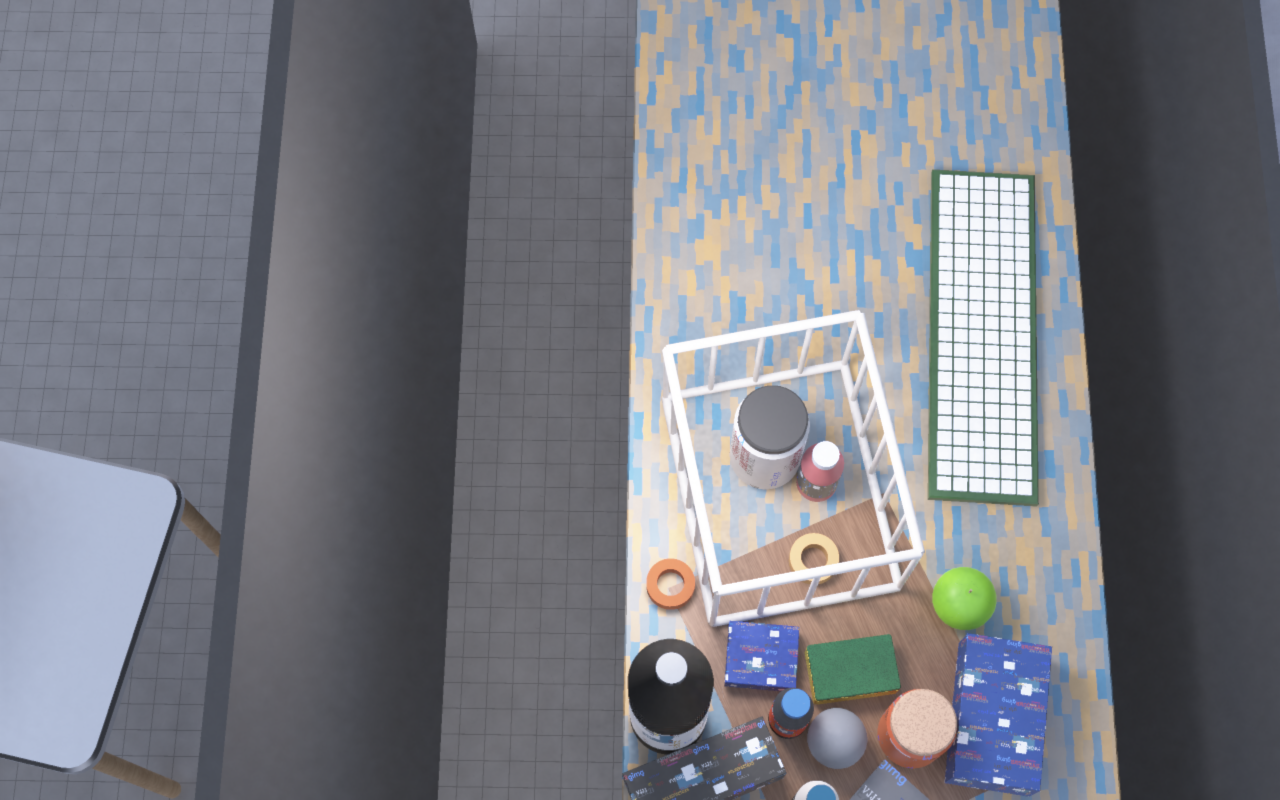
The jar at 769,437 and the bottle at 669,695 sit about 1 ft from each other.
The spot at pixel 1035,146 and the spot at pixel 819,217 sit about 1 ft from each other.
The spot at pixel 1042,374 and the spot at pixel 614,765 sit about 4 ft from each other.
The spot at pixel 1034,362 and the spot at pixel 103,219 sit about 6 ft from each other.
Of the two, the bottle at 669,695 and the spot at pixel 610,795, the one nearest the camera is the bottle at 669,695.
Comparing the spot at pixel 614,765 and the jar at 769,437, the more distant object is the spot at pixel 614,765.
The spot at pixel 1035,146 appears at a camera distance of 7 ft.
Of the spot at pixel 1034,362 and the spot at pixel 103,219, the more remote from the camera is the spot at pixel 103,219.
